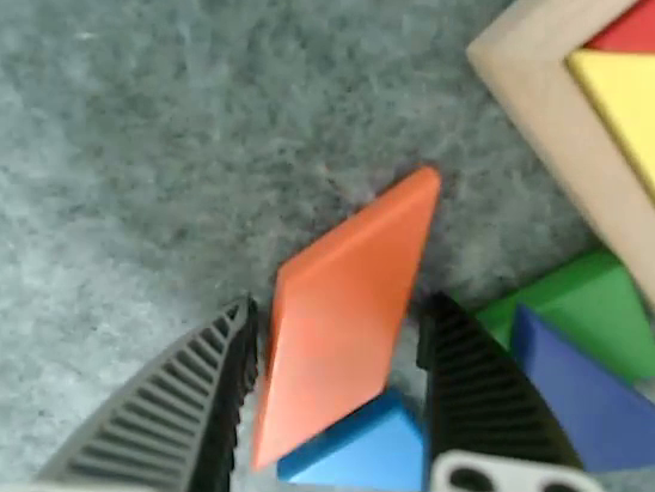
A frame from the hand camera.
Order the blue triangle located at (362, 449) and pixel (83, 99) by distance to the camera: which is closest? Pixel (83, 99) is in front.
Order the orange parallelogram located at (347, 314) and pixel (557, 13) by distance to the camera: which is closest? Pixel (557, 13) is in front.
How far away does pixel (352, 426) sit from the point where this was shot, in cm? It's about 12.6 centimeters away.
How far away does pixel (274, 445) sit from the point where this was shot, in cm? Looks like 12.1 centimeters.
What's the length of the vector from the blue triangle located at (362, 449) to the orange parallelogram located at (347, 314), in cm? Estimated: 3.8 centimeters.
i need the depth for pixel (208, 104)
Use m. I'd estimate 0.092 meters.
